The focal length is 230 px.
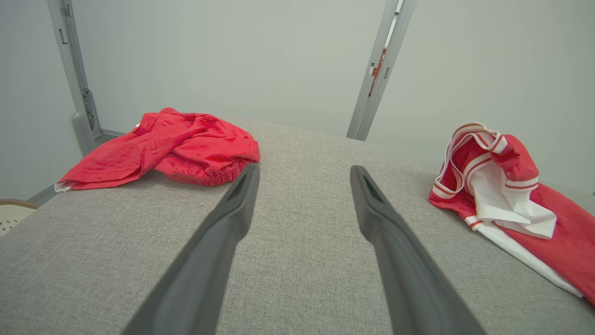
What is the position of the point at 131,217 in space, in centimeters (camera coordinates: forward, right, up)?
(23.0, -17.2, -6.0)

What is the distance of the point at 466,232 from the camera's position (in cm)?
28.5

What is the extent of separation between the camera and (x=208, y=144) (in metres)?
0.287

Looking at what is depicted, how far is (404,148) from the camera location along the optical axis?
0.824 metres

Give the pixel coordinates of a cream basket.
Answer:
(7, 214)

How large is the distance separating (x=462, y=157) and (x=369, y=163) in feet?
0.446

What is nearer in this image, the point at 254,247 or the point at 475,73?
the point at 254,247

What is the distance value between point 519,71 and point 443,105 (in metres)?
0.233

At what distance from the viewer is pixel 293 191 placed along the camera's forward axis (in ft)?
0.979

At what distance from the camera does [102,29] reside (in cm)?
72.3

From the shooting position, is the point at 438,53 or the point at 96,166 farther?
the point at 438,53

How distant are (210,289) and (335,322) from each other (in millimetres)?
165

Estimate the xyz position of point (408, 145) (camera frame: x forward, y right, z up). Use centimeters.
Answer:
(81.6, 39.9, 5.0)

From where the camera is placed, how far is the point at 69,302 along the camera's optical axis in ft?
0.526

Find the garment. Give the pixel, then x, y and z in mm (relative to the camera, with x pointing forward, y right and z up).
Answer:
[515,158], at (262, 260, 1)

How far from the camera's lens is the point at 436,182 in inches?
12.50

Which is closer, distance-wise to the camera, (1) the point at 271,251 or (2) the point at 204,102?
(1) the point at 271,251

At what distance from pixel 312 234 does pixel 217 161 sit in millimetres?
139

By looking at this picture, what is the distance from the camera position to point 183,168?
262 mm
